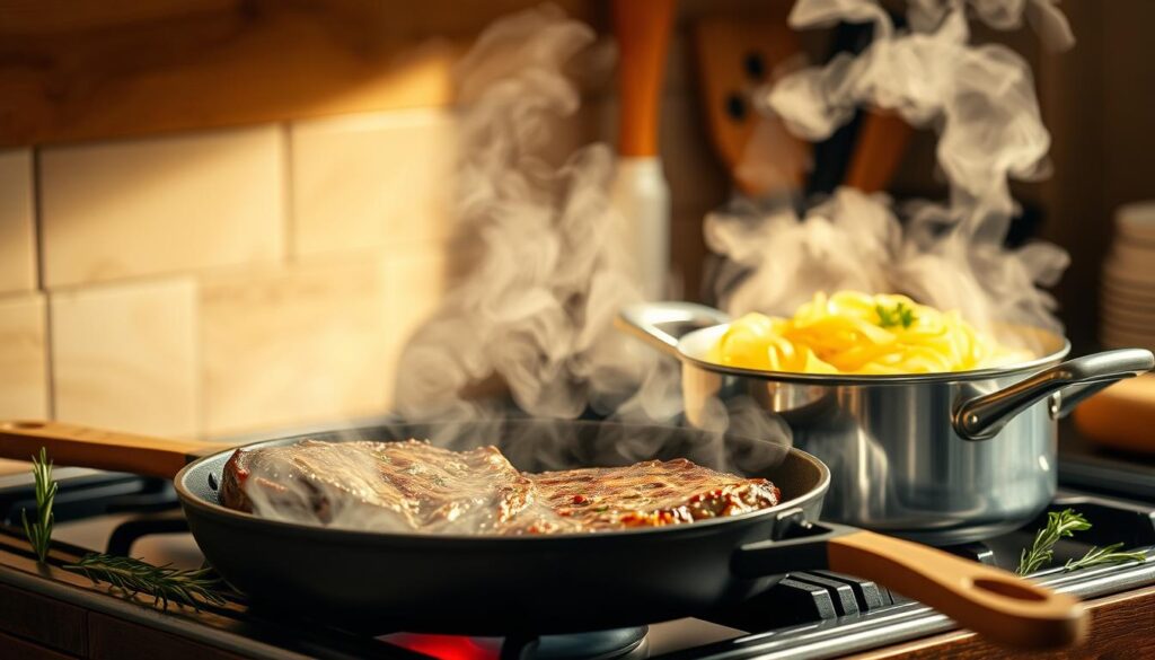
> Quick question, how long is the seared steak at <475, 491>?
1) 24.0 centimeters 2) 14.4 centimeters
1
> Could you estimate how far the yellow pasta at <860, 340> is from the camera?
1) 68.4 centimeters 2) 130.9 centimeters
2
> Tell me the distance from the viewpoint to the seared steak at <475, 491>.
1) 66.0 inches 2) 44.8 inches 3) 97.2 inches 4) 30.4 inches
2
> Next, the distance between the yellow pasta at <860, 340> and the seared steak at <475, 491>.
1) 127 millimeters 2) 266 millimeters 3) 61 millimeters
2
